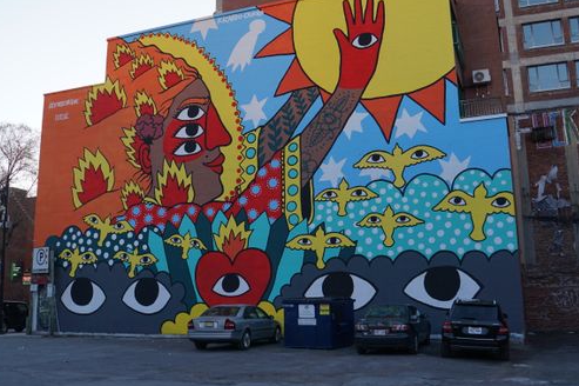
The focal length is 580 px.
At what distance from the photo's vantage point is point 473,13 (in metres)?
27.4

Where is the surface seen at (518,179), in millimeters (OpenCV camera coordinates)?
(10248, -608, 25916)

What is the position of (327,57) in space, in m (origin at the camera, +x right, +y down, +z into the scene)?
(1.58, -5.72, 24.28)

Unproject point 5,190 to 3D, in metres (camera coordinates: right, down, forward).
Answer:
(-16.65, -0.18, 34.03)

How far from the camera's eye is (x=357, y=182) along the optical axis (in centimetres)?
2282

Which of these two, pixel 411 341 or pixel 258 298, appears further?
pixel 258 298

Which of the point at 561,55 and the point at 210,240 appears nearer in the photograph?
the point at 210,240

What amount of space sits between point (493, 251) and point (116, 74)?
19387 mm

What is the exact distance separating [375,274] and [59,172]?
54.6 feet

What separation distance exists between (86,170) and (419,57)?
1645cm

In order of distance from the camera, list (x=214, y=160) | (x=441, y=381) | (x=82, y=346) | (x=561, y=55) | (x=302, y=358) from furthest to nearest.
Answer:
(x=561, y=55)
(x=214, y=160)
(x=82, y=346)
(x=302, y=358)
(x=441, y=381)

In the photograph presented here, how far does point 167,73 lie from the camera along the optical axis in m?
27.3

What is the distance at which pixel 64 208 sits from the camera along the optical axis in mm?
28212

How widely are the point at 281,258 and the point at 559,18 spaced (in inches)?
1410

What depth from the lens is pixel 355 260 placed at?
73.3 ft

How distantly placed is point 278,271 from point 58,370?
10.7 metres

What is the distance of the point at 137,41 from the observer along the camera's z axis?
2844cm

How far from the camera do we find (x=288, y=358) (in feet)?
53.4

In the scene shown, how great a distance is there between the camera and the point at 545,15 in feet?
152

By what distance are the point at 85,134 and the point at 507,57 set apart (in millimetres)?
34186

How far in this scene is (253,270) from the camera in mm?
23756

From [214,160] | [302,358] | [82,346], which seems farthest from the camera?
[214,160]

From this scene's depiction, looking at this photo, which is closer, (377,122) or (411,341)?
(411,341)
